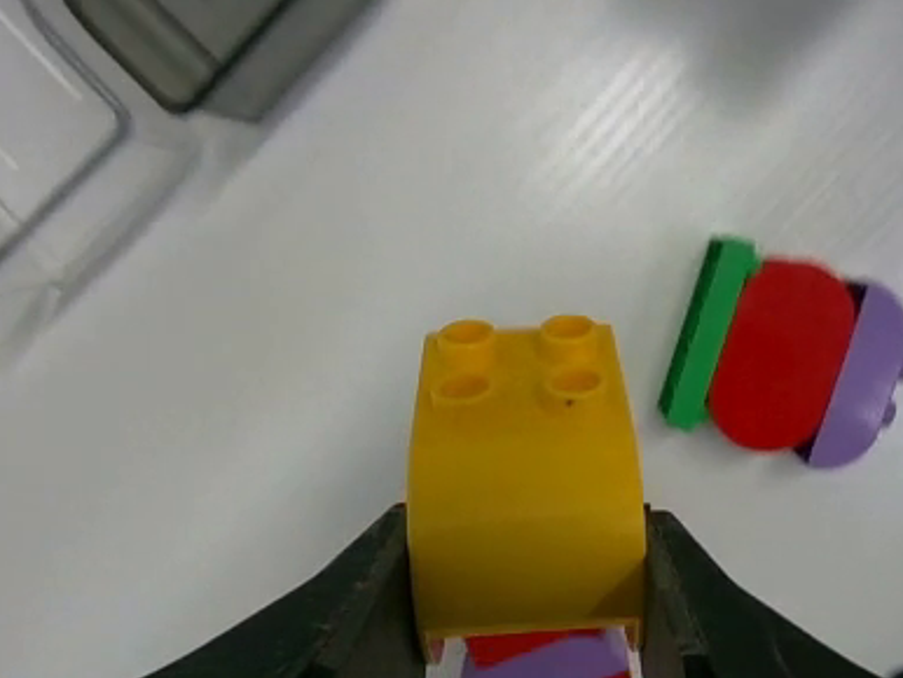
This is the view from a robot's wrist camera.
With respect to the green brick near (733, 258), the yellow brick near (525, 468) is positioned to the left in the frame.
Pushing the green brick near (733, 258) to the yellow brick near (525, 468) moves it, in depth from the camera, closer
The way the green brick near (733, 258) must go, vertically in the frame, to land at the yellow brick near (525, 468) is down.
